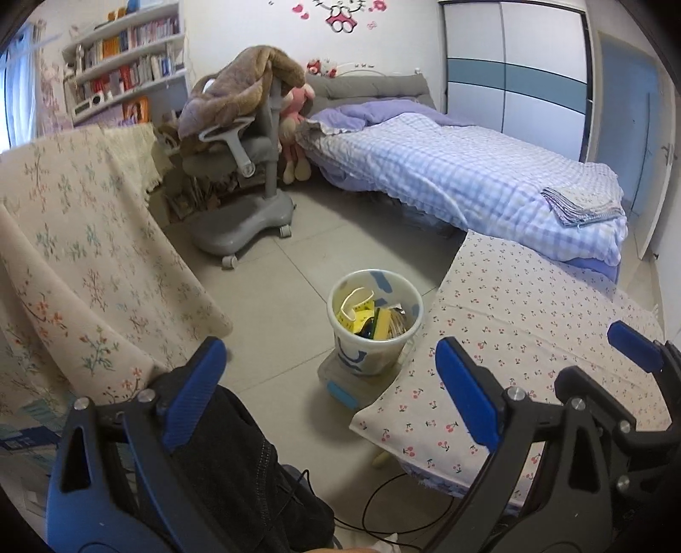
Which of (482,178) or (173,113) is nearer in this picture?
(482,178)

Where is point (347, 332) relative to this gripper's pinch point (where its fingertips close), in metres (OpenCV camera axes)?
(0.031, 0.077, 0.315)

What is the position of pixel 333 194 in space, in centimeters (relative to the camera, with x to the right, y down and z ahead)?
(2.3, -47.3, 164.0)

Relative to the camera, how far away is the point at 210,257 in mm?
1192

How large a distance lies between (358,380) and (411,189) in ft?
2.372

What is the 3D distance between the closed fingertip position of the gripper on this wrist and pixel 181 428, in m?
0.084

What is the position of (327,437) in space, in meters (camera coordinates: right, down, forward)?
(-0.008, 0.423, 0.557)

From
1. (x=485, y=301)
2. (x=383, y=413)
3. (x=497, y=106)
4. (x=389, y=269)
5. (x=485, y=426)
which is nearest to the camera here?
(x=485, y=426)

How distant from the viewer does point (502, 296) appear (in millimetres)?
449

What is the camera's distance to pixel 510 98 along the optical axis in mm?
1705

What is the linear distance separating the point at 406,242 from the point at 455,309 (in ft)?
2.534

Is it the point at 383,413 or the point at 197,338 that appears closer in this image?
the point at 383,413

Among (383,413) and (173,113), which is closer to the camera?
(383,413)

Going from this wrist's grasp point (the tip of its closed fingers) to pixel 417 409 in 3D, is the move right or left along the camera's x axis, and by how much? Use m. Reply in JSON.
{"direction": "right", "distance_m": 0.122}

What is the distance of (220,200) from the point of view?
64.16 inches

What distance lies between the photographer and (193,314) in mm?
607

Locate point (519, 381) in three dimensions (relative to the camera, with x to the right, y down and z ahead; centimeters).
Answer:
(29.9, 17.9, 30.5)

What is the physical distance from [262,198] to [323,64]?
3.918 feet

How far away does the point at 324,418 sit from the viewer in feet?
1.965

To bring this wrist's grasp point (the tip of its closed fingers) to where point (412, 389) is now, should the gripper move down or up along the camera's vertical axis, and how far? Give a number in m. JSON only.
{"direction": "down", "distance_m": 0.143}

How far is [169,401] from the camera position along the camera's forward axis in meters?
0.064

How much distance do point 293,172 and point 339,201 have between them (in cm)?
41.6

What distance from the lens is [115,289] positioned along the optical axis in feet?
0.927

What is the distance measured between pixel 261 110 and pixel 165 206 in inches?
36.82

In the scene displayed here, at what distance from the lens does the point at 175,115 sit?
3.944 ft

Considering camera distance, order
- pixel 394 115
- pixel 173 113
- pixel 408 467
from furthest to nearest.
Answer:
pixel 394 115
pixel 173 113
pixel 408 467

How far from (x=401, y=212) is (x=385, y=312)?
1018 mm
